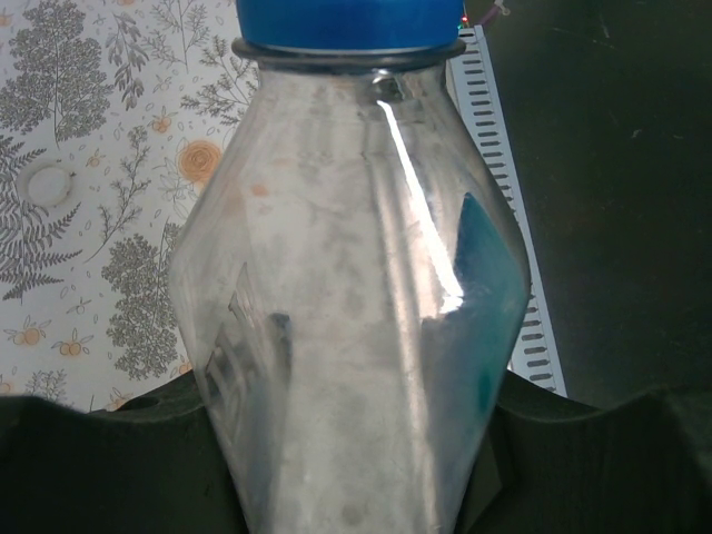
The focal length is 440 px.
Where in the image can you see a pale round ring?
(50, 184)

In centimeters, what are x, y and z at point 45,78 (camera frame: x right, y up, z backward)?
(-28.6, 17.7, -40.3)

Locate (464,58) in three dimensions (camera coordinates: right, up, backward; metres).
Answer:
(0.110, 0.204, -0.421)

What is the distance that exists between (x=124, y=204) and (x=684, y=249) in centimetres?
49.5

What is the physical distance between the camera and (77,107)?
0.396 meters

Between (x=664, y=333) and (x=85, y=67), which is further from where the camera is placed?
(x=85, y=67)

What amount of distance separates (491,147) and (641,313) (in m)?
0.194

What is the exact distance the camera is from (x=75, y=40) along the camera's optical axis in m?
0.413

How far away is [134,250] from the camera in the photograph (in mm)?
367

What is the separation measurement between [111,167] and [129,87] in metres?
0.082

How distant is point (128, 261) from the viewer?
1.196 feet

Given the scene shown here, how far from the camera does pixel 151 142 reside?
1.281 ft

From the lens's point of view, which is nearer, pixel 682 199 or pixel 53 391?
pixel 53 391

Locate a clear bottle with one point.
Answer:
(356,289)

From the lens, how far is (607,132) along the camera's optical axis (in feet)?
1.338

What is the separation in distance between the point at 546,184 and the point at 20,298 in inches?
18.21

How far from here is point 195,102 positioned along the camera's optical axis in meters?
0.401

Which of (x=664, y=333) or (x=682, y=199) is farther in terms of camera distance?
(x=682, y=199)

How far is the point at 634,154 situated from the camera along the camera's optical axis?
1.324 feet
